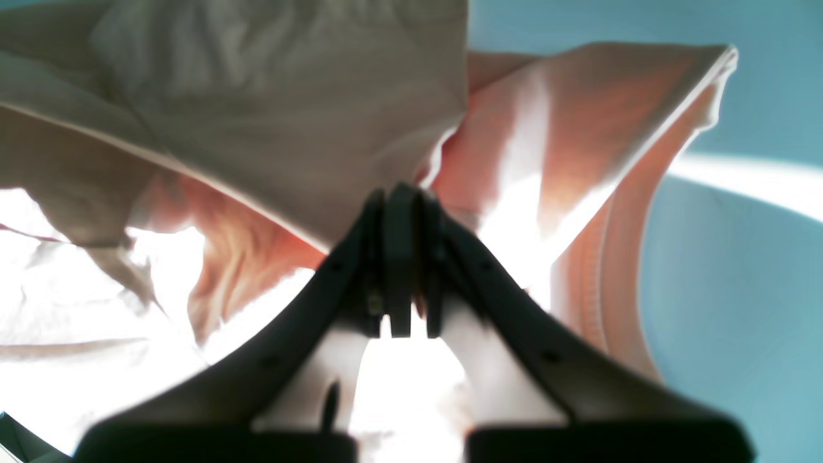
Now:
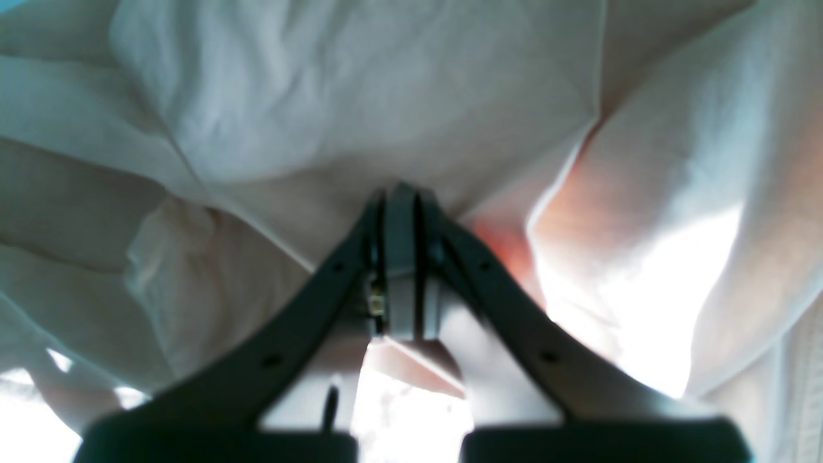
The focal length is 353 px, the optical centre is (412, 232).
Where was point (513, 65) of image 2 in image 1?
[512, 86]
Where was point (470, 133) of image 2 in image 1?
[480, 127]
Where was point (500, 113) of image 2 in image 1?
[500, 116]
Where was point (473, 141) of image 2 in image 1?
[481, 132]
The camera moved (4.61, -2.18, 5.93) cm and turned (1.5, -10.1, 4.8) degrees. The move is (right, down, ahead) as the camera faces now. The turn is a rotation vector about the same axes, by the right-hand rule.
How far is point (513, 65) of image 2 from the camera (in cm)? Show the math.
Same point in image 1: (512, 86)
Lens distortion: small
Without the rotation = (512, 86) rotated by (-1.5, 10.1, -4.8) degrees = (569, 77)
Disparity in x = 569 - 513 = 56 px
Pixels from centre = 569 - 412 = 157 px
Depth = (focal length * move right - pixels from centre * move ahead) / disparity = (353 * 4.61 - 157 * 5.93) / 56 = (1627.33 - 931.01) / 56 = 696.32 / 56 = 12.4 cm
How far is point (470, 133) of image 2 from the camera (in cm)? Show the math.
Same point in image 1: (480, 127)
Lens distortion: small
Without the rotation = (480, 127) rotated by (-1.5, 10.1, -4.8) degrees = (537, 124)
Disparity in x = 537 - 470 = 67 px
Pixels from centre = 537 - 412 = 125 px
Depth = (focal length * move right - pixels from centre * move ahead) / disparity = (353 * 4.61 - 125 * 5.93) / 67 = (1627.33 - 741.25) / 67 = 886.08 / 67 = 13.2 cm
